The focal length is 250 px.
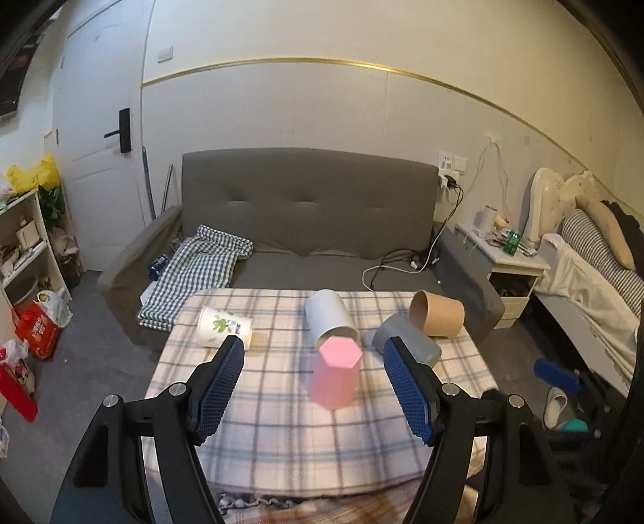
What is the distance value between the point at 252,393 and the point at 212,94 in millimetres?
1168

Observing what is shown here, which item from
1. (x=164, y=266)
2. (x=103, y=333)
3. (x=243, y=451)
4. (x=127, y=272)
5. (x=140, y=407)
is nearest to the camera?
(x=140, y=407)

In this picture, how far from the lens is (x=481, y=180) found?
1.03 meters

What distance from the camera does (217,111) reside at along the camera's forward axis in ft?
2.88

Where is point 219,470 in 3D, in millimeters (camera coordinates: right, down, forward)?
(-115, 238, 220)

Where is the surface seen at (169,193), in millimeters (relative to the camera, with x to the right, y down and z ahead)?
(-746, -430, 1083)

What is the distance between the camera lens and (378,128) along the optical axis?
3.057ft

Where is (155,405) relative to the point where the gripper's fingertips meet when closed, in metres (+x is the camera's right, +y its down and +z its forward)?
(-0.053, 0.009, -0.067)

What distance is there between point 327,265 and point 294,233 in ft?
0.66

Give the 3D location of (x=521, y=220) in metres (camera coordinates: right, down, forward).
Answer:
(1.332, -0.357, 1.139)

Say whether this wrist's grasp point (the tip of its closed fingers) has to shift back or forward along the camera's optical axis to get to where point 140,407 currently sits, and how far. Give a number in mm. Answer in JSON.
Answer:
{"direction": "back", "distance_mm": 66}

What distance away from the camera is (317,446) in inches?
10.44

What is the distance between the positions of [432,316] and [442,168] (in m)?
0.94

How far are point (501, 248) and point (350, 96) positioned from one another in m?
0.97

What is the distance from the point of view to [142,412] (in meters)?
0.06

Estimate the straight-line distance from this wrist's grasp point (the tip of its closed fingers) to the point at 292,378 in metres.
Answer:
0.26

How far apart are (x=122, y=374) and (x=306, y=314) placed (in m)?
0.97

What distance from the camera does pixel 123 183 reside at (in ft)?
3.40

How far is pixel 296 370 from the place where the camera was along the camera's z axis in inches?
14.51

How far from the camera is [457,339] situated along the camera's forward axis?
430 millimetres

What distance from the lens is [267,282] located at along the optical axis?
35.56 inches

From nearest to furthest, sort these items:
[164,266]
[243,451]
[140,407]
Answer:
[140,407], [243,451], [164,266]

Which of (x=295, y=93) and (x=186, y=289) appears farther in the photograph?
(x=295, y=93)

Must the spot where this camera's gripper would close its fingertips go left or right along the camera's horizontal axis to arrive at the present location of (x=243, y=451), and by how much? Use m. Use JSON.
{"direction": "left", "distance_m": 0.088}

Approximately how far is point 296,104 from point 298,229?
1.841 ft

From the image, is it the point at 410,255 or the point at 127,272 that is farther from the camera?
the point at 410,255
